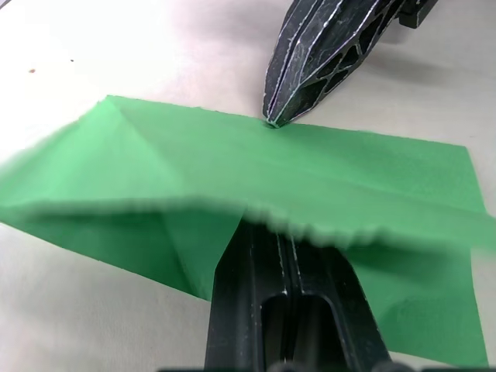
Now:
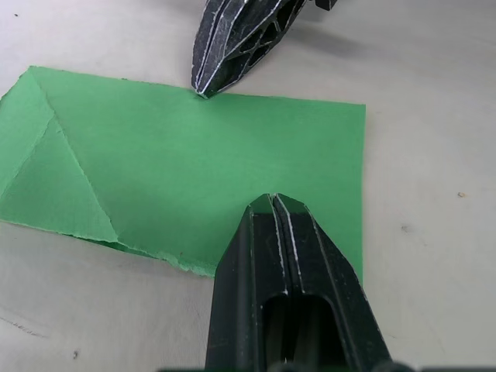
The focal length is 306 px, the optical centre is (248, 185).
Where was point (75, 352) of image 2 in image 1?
out of view
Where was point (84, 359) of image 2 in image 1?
out of view
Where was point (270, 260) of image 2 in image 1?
on the gripper
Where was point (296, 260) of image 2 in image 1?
on the gripper
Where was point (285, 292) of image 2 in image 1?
on the gripper
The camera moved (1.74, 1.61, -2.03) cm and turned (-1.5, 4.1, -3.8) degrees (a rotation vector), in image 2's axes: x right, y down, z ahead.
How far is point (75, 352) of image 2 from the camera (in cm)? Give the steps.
Match in image 1: out of view, so can't triangulate
Depth ≈ 8.1 cm
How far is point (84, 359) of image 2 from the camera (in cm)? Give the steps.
Match in image 1: out of view, so can't triangulate
Depth ≈ 8.0 cm
